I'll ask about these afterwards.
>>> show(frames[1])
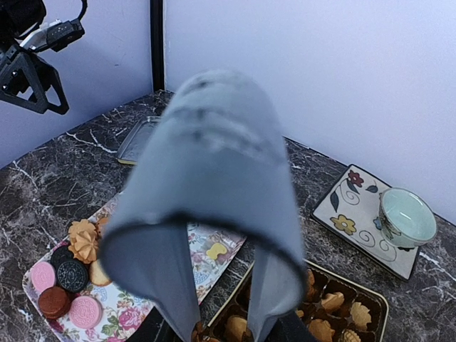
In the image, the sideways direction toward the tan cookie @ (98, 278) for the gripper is left.
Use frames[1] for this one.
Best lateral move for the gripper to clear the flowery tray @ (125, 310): right.
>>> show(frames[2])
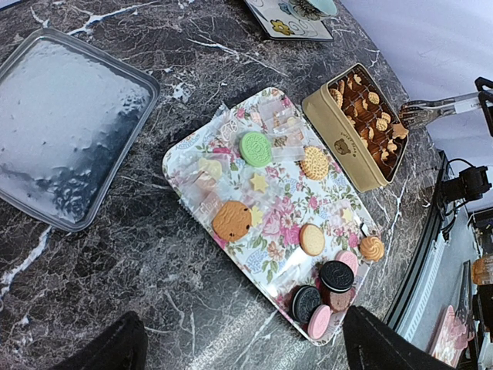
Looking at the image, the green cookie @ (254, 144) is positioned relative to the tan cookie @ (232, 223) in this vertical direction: up.
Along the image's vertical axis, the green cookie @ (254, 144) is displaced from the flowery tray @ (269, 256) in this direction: up.
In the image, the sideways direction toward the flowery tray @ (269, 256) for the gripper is right.
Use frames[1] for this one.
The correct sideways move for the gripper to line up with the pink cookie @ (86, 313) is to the left.
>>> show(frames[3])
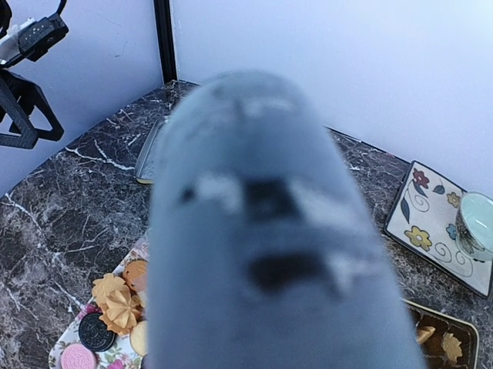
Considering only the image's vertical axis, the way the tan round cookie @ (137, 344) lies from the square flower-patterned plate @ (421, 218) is down.
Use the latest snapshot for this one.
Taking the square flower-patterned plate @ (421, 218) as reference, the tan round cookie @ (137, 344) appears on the left side in the photo.
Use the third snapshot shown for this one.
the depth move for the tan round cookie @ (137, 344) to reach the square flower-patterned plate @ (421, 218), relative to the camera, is farther
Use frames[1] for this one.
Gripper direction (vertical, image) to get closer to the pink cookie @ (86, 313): down.
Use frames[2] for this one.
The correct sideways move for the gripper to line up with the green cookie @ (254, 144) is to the right.
